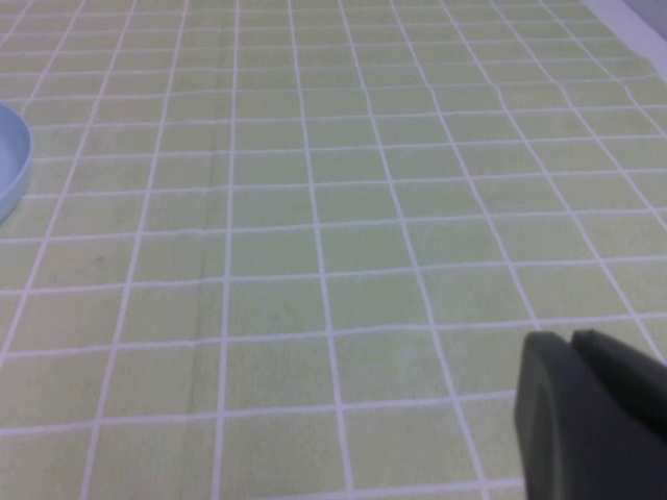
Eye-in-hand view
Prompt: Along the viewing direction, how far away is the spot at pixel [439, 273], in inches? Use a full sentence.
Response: From the viewpoint of this photo, the spot at pixel [439, 273] is 13.4 inches away.

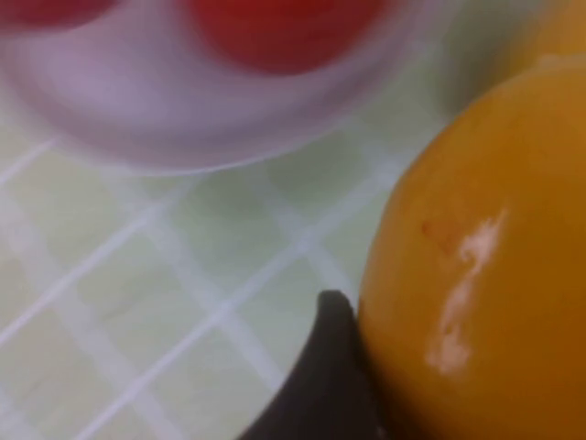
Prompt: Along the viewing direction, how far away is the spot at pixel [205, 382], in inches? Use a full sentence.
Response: From the viewpoint of this photo, the spot at pixel [205, 382] is 8.7 inches away.

